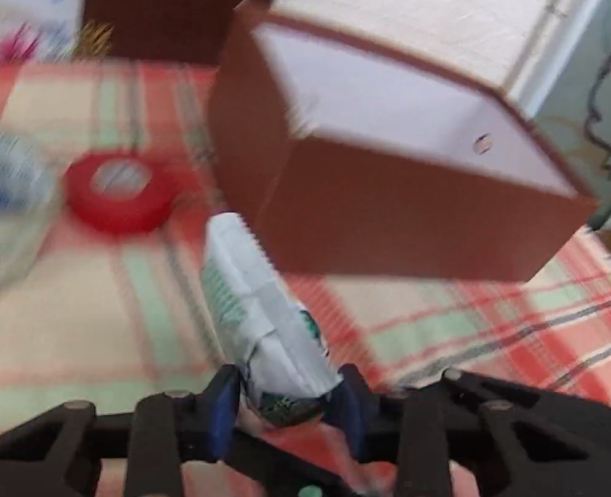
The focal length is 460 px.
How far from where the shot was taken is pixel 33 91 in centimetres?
32.2

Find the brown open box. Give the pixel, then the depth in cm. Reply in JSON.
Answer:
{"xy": [399, 202], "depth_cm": 25.1}

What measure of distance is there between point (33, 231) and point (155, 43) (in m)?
0.317

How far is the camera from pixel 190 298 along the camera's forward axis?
0.240m

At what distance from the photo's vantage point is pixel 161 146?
1.088ft

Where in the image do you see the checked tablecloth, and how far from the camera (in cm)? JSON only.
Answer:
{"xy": [116, 325], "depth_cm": 21.0}

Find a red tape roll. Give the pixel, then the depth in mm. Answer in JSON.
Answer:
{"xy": [118, 187], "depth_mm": 261}

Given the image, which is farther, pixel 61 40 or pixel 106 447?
pixel 61 40

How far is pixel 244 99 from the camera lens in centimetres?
27.7

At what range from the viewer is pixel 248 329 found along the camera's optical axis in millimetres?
130

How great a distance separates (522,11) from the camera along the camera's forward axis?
0.626m

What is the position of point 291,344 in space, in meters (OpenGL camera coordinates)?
(-0.004, -0.027, -0.128)

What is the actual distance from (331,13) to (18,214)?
46.7 centimetres

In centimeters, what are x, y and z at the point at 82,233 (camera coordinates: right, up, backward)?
(-12.9, 1.0, -24.3)

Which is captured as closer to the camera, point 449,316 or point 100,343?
point 100,343

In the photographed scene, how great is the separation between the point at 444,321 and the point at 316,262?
101 mm

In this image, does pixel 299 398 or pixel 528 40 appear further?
pixel 528 40

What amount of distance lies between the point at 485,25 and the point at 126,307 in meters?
0.670

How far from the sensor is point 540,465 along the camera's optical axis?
0.212ft

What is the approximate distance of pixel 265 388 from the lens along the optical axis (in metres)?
0.130
